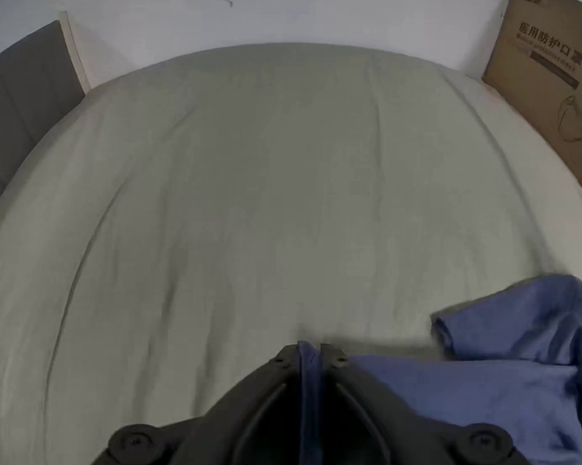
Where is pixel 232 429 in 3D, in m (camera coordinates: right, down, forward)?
(-0.017, 0.054, 0.049)

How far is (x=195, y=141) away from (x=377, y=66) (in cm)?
46.8

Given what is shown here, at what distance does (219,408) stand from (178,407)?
9.4 centimetres

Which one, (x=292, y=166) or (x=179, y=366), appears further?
(x=292, y=166)

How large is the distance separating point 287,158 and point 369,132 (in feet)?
0.377

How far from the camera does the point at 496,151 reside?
0.906ft

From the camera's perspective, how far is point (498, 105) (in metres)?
0.433

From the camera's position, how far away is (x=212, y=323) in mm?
148

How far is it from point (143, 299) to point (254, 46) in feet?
2.418

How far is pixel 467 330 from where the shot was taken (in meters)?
0.129

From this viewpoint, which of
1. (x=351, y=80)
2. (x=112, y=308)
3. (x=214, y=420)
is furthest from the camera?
(x=351, y=80)

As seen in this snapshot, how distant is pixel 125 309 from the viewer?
15.2cm

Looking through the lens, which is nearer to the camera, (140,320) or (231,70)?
(140,320)

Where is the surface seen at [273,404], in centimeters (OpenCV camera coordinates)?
(-0.7, 5.7, 6.5)

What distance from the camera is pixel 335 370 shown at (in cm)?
8.0

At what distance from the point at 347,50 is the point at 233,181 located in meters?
0.613

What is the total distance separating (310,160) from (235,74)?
0.326 metres

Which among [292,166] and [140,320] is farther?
[292,166]

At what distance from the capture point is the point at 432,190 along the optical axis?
0.215 metres

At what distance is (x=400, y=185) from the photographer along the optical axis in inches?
8.59

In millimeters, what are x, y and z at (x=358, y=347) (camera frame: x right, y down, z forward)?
(43, 73, 137)

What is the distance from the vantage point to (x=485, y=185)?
22.6 cm

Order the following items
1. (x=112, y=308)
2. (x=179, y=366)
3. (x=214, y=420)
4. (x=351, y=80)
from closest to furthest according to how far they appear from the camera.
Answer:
(x=214, y=420) < (x=179, y=366) < (x=112, y=308) < (x=351, y=80)
